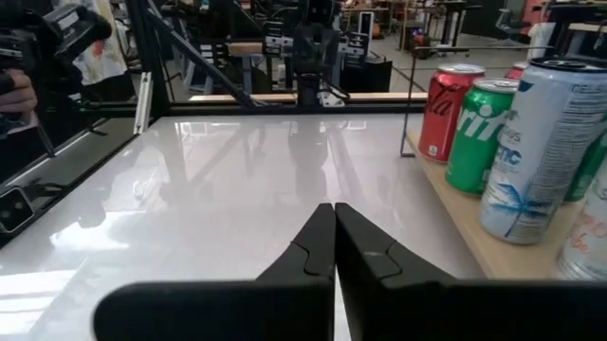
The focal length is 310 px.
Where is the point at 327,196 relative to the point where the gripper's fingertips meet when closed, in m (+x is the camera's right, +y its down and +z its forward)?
(0.026, 0.022, 0.327)

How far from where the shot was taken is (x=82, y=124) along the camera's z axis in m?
0.707

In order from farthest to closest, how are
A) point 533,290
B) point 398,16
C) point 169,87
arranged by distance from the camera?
point 398,16
point 169,87
point 533,290

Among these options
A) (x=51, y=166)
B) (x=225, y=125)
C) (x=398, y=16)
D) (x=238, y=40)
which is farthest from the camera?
(x=398, y=16)

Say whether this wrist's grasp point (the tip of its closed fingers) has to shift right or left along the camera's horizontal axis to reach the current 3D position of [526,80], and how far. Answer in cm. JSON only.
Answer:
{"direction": "right", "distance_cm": 16.3}

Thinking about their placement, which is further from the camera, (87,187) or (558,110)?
(87,187)

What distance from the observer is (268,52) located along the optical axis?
52.7 cm

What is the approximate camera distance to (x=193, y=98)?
2.826ft

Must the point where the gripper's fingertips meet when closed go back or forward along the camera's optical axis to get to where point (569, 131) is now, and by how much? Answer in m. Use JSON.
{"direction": "forward", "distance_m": 0.111}

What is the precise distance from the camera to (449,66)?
0.395m

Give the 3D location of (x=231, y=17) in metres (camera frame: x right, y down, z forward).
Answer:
(-0.498, -1.076, 2.171)

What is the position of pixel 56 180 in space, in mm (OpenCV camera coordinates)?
(-387, 19, 478)

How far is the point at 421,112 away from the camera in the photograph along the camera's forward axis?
0.744 meters

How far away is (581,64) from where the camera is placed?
218 millimetres

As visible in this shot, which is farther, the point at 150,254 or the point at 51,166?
the point at 51,166

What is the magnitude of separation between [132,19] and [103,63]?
291.3cm

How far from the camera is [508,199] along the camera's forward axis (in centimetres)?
26.2

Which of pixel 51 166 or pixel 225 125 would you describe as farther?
pixel 225 125

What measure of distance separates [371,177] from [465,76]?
0.190m

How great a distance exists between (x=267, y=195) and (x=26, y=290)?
0.911 ft

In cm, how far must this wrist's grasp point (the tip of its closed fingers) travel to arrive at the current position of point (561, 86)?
21.4

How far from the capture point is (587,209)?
18.5 cm

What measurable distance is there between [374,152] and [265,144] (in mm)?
206

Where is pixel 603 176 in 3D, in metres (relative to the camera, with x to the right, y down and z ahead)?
(0.177, 0.005, 0.178)

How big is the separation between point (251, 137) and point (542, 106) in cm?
48.8

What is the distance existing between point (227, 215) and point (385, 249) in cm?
35.2

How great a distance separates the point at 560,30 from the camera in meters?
3.312
